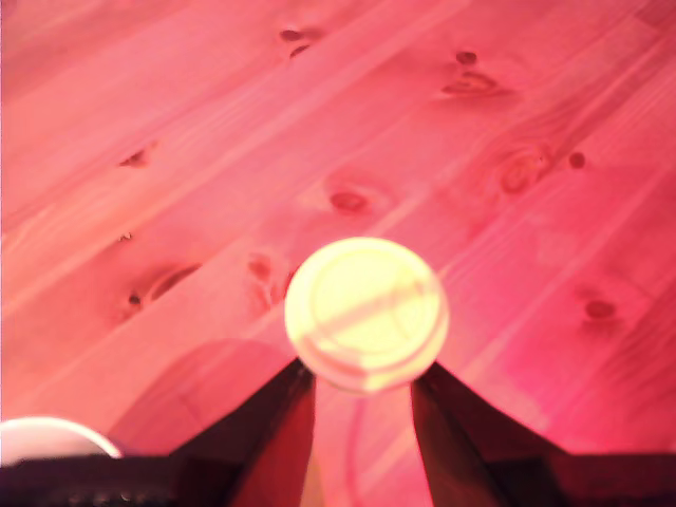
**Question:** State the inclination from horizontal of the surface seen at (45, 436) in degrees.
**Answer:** 82

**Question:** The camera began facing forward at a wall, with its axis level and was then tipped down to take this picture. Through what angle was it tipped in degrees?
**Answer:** 63

